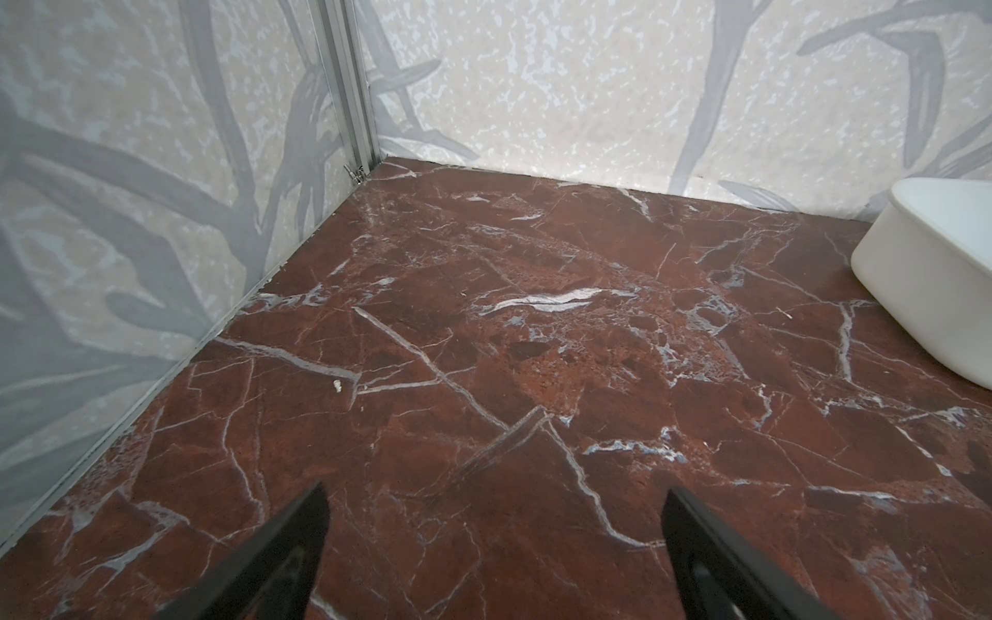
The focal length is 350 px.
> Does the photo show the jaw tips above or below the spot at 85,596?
above
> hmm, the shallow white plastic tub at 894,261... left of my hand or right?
right
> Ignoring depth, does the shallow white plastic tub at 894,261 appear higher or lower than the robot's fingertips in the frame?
higher
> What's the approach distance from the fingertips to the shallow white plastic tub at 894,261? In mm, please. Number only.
182
